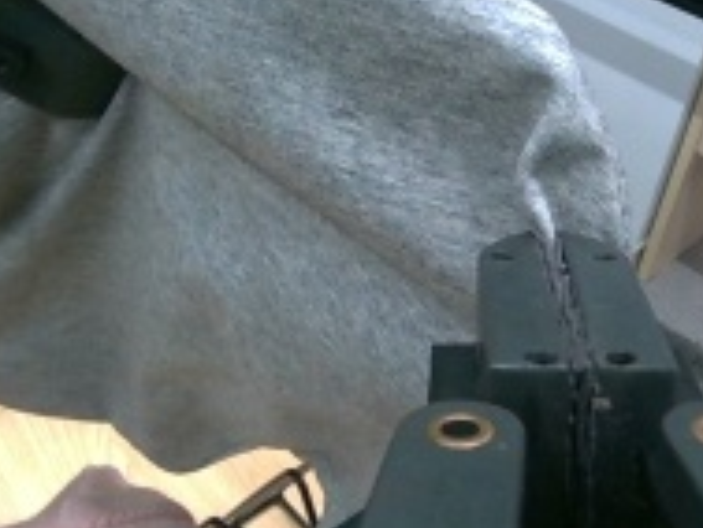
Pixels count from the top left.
Q: How far does the camera sit from the surface at (117, 124)? Roughly is fine. Don't use digits.
A: two hundred four millimetres
Q: Between the surface at (284, 232) and the surface at (128, 180), which is further from where the shot was taken?
A: the surface at (128, 180)
Q: Between the surface at (128, 180) and the surface at (262, 5), how far is it? Roughly is fine. Don't use digits.
A: seventy-four millimetres
Q: Which is farther out, the surface at (563, 83) or the surface at (262, 5)?
A: the surface at (262, 5)
Q: For my depth test, please say which of the surface at (76, 27) and the surface at (660, 158) is the farther object.
A: the surface at (660, 158)
Q: Report the point-to-point distance between the surface at (563, 83) and the surface at (76, 27). Roughly is fine. Don't use digits.
A: one hundred eight millimetres
